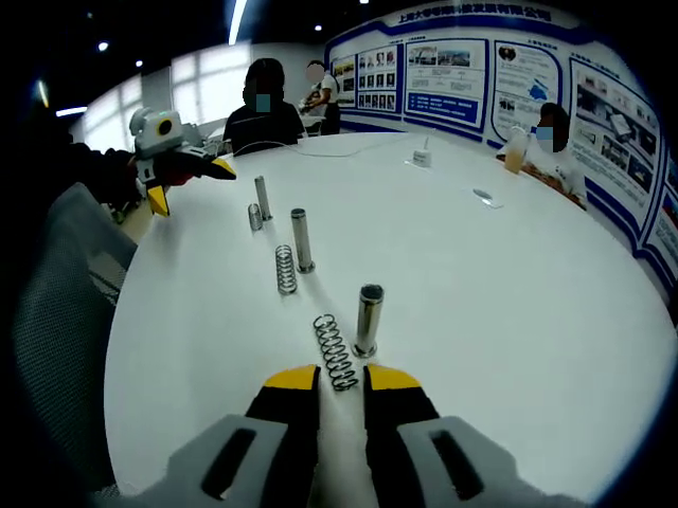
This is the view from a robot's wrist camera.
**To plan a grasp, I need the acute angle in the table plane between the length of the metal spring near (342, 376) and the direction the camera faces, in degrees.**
17

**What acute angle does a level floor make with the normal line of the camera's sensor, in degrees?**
39

